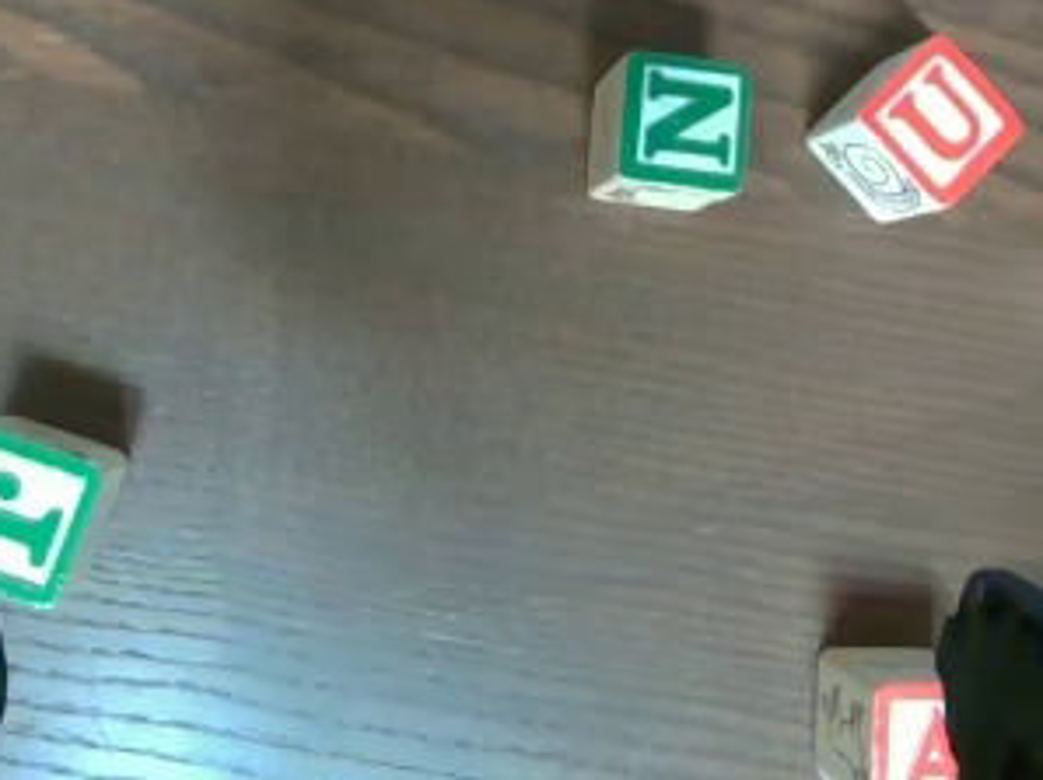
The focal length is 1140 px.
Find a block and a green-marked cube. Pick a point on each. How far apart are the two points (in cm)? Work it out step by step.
Block: at (911, 141), depth: about 25.7 cm
Green-marked cube: at (670, 131), depth: about 25.0 cm
Offset in the image plane: about 5.6 cm
Depth offset = 25.7 - 25.0 = 0.7 cm
Straight-line distance = sqrt(offset in the image plane^2 + depth offset^2) = sqrt(5.6^2 + 0.7^2) = 5.6 cm
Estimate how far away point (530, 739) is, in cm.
26.2
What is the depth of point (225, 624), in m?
0.257
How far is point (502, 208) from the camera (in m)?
0.274
